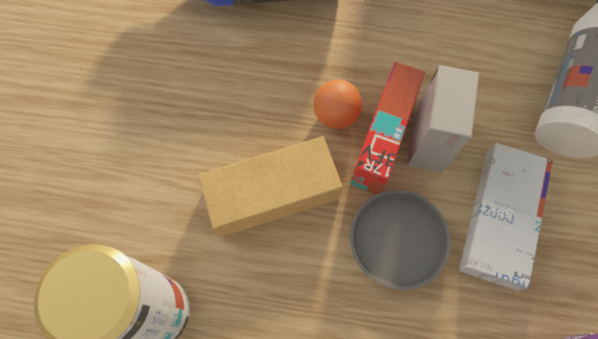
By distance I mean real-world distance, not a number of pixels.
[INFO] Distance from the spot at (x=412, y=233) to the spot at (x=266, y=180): 122 millimeters
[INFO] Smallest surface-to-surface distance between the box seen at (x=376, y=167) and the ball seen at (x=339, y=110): 12 millimeters
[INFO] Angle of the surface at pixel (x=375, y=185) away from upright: 0°
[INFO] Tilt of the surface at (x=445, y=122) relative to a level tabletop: 0°
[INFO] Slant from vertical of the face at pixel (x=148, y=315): 0°
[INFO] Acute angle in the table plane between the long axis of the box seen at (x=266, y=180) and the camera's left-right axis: 18°
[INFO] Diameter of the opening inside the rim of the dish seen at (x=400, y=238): 72 millimeters
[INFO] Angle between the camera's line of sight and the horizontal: 71°
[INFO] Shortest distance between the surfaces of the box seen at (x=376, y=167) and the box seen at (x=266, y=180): 12 millimeters
